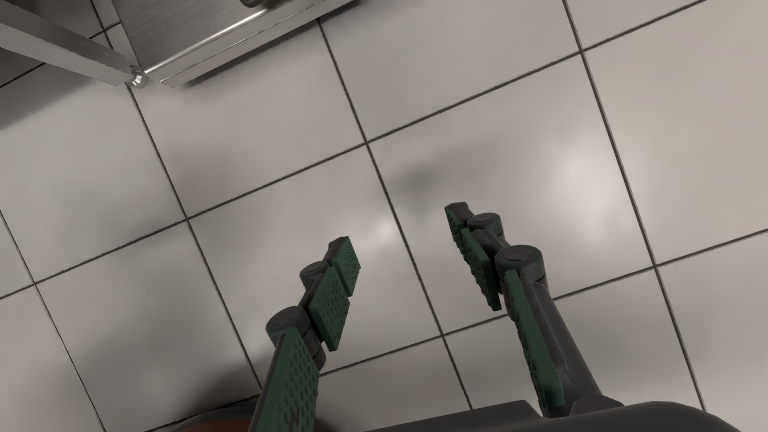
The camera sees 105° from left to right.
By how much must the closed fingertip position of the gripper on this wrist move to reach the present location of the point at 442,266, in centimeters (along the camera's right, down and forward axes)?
(8.2, 5.9, 29.5)

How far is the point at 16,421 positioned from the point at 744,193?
4.273 feet

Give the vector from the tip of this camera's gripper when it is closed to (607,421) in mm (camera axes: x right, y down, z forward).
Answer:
(17, 4, -133)

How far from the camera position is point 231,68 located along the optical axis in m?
0.464

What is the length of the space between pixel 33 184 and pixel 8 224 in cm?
9.4

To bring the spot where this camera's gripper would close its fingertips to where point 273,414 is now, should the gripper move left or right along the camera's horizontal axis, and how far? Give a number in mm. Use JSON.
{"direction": "left", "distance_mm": 39}

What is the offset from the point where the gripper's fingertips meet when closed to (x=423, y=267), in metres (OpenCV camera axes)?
(0.052, 0.061, 0.298)

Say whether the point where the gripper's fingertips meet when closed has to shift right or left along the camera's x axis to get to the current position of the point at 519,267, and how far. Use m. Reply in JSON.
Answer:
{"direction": "right", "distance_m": 0.035}

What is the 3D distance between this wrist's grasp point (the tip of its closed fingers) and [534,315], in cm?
9.6

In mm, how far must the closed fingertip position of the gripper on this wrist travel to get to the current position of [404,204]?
294

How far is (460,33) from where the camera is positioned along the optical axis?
16.82 inches

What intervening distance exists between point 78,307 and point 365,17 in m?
0.705

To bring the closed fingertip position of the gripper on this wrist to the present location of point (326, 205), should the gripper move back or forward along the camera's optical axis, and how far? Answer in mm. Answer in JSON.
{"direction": "forward", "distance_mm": 302}

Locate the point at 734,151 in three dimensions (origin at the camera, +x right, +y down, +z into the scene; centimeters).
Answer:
(48.6, -8.9, 40.9)

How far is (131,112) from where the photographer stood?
487 mm

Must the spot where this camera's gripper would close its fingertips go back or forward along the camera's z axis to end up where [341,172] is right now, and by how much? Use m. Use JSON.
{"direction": "forward", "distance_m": 0.295}

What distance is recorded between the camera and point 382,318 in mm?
482

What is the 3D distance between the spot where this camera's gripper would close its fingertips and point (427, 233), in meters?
0.298

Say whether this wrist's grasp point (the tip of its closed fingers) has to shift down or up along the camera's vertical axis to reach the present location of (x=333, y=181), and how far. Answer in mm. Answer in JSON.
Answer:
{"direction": "up", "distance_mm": 75}

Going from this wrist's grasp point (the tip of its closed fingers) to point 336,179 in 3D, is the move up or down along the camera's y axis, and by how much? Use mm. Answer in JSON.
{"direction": "up", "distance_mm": 78}
